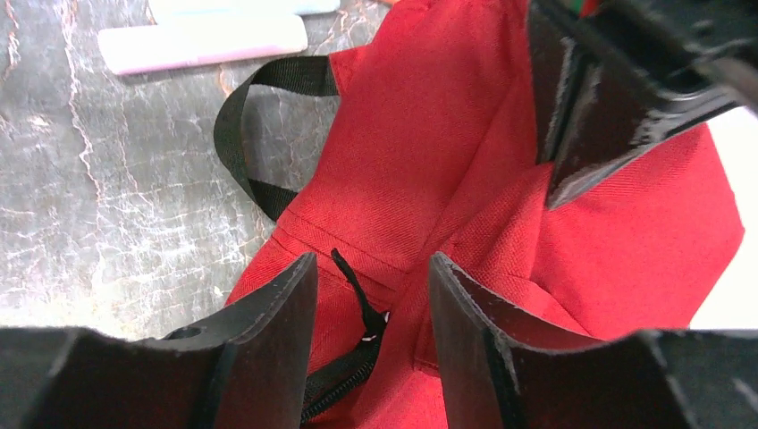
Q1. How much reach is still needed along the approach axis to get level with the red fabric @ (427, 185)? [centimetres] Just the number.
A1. 4.9

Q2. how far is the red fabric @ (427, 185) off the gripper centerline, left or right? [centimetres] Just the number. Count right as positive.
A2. 2.6

